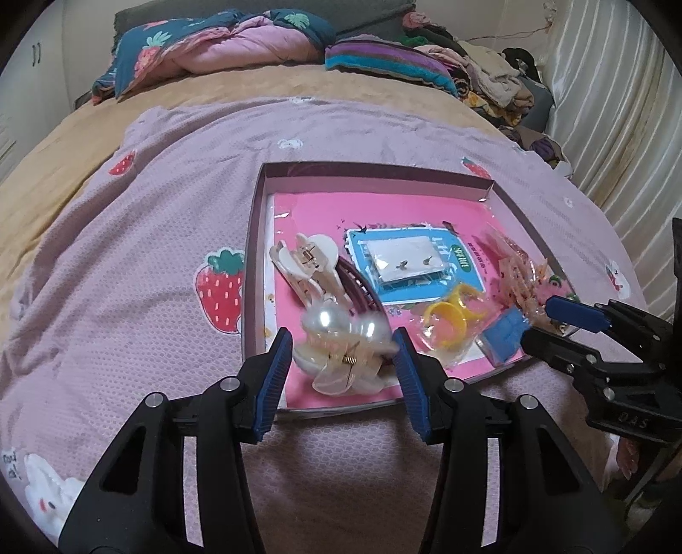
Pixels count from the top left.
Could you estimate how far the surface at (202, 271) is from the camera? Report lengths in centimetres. 18.8
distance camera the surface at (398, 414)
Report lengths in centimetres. 14.8
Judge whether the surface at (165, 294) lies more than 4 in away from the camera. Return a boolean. true
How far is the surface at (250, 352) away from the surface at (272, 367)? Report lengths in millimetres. 53
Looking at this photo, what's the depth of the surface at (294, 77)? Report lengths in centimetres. 67.0
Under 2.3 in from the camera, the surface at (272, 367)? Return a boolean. false
